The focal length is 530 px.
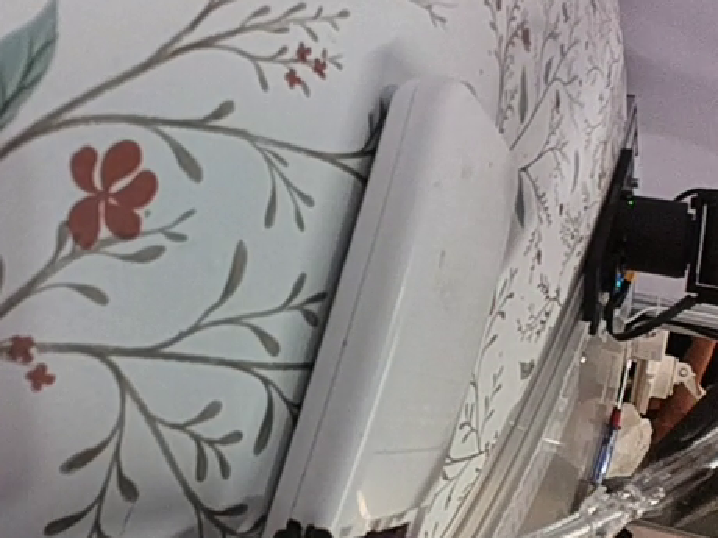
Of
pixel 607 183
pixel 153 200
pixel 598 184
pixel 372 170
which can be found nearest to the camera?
pixel 153 200

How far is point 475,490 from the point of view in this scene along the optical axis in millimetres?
222

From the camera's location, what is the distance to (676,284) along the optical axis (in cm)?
61.8

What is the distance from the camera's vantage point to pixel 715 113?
1.637 ft

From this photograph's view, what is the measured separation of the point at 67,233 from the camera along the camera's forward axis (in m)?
0.063

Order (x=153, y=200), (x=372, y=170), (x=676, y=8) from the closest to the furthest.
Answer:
(x=153, y=200) < (x=372, y=170) < (x=676, y=8)

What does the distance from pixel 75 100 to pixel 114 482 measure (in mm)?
58

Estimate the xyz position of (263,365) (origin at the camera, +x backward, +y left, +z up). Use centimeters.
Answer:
(-9.8, 1.8, -1.8)

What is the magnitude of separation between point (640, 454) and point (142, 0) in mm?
847

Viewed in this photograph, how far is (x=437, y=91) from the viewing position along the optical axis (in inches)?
4.24

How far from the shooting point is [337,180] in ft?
0.358

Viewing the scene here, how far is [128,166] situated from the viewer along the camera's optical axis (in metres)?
0.069

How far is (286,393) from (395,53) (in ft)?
0.269

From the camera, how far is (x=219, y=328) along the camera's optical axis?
0.088 metres

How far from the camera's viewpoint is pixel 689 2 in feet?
1.381

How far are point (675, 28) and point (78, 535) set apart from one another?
0.607m

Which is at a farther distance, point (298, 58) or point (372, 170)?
point (372, 170)

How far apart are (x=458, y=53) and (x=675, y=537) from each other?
3697 millimetres

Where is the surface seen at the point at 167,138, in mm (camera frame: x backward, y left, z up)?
(-74, 28, 20)

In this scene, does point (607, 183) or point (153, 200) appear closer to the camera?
point (153, 200)

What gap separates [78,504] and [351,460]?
0.167 feet

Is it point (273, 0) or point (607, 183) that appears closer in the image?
point (273, 0)

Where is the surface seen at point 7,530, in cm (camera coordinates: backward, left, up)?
(-5.7, 4.9, -3.7)
